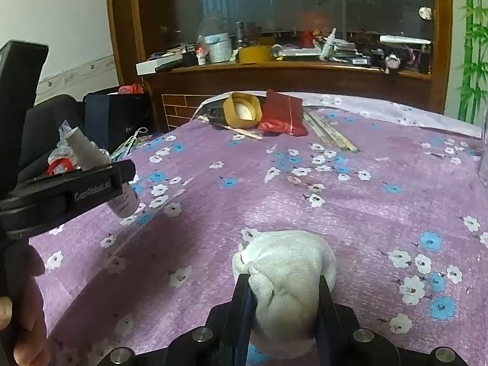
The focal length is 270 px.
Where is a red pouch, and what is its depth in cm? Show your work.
Location: (282, 112)
Opposite edges: (262, 109), (302, 119)
Size in the image = sqrt((302 - 262)**2 + (119 - 109)**2) = 41 px
Physical size ~ 7.9 cm
Distance = focal length * physical size / size in the image = 270 * 7.9 / 41 = 52.0 cm
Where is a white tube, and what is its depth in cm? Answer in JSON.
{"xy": [89, 156], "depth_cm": 17.2}
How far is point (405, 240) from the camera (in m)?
0.247
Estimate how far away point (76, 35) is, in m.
0.999
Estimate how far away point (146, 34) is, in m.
0.989
